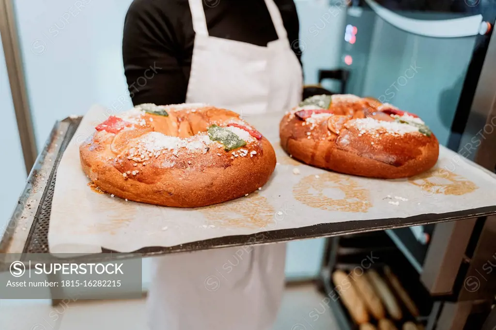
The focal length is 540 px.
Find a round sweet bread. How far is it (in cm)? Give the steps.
Pixel: (178, 156)
Edges: (81, 153), (274, 157)
Size in the image = sqrt((274 - 81)^2 + (157 - 153)^2) = 193 px
True size ≈ 27.7 cm
Depth = focal length * true size / size in the image = 540 * 27.7 / 193 = 77.5 cm
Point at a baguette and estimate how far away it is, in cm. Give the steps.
Pixel: (350, 297)
Edges: (335, 271), (364, 322)
Size in the image = sqrt((364 - 335)^2 + (322 - 271)^2) = 59 px
True size ≈ 13.2 cm
Depth = focal length * true size / size in the image = 540 * 13.2 / 59 = 120.8 cm
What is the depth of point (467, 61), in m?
0.92
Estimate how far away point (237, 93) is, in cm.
104.1
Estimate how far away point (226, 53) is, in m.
1.02
